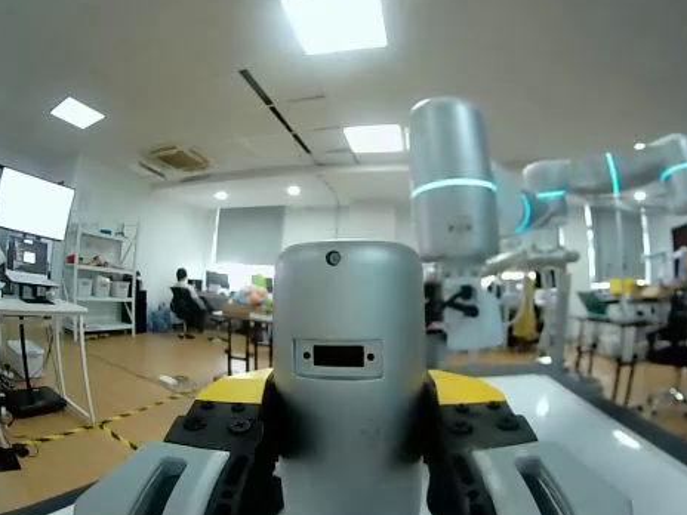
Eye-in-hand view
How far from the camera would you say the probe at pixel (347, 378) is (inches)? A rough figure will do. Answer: 3 inches or so.
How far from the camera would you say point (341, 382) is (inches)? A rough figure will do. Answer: 3 inches or so.
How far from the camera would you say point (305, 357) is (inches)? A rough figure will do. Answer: 3 inches or so.
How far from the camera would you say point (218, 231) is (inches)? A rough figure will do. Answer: 220 inches or so.
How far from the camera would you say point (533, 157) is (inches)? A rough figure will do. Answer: 133 inches or so.
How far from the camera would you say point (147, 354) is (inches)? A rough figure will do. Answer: 122 inches or so.
